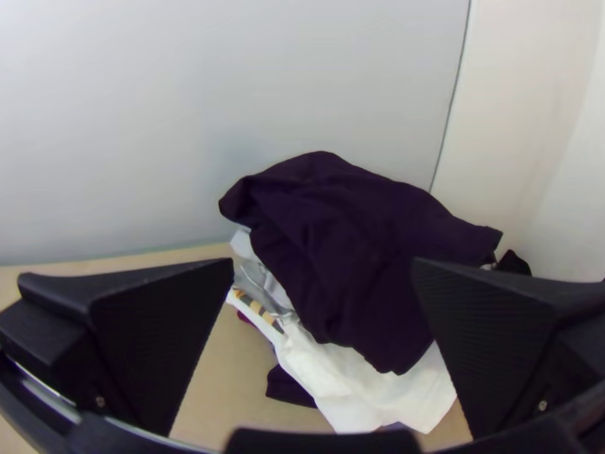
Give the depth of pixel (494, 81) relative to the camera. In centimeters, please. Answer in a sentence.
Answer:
From the viewpoint of this photo, pixel (494, 81) is 56.8 centimeters away.
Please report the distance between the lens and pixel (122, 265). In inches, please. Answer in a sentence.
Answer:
The distance from the camera to pixel (122, 265) is 19.9 inches.
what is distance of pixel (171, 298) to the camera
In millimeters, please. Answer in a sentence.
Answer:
Relative to the camera, pixel (171, 298) sits at a depth of 70 millimeters.
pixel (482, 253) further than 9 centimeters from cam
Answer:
Yes.
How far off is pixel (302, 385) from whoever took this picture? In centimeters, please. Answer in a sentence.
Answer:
The range from the camera to pixel (302, 385) is 31.3 centimeters.
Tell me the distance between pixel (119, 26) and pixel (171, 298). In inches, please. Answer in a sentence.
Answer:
The estimated distance from pixel (171, 298) to pixel (119, 26) is 18.4 inches.
